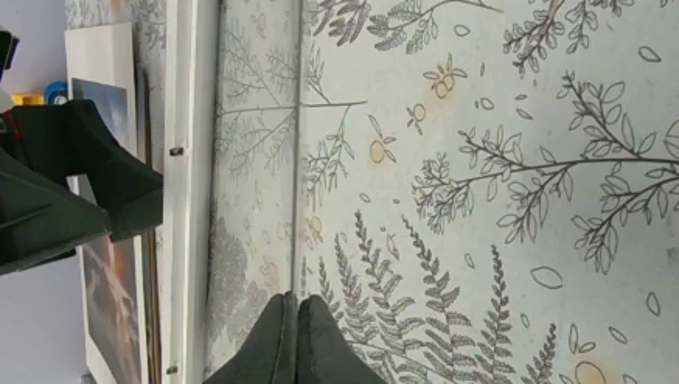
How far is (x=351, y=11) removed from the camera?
24.6 centimetres

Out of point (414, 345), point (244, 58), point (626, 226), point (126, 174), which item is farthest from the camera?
point (126, 174)

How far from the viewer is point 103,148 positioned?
0.431 metres

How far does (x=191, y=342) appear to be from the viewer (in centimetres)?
40.5

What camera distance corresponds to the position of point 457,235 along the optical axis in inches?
8.10

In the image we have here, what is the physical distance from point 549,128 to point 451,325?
2.83 inches

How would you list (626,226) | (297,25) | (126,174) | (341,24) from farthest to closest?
(126,174) → (297,25) → (341,24) → (626,226)

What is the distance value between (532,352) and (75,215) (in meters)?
0.252

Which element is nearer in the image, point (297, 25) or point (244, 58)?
point (297, 25)

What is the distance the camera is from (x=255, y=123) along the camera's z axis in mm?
328

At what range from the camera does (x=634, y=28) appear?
151 mm

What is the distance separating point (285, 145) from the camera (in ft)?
0.988

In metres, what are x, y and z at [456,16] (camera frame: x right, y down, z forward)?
(0.034, -0.051, 0.200)

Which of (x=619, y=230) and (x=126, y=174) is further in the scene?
(x=126, y=174)

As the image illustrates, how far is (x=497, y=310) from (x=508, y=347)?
1.1cm

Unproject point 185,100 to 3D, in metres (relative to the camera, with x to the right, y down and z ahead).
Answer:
(-0.083, -0.049, 0.359)

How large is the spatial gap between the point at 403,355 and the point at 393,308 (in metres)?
0.017

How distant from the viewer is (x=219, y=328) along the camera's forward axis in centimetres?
39.6

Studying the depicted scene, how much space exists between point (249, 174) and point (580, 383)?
0.679ft

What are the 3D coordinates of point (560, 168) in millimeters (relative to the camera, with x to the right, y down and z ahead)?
(55, -6, 171)

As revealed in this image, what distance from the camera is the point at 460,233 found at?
20.5 centimetres

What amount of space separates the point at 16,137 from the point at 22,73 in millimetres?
433
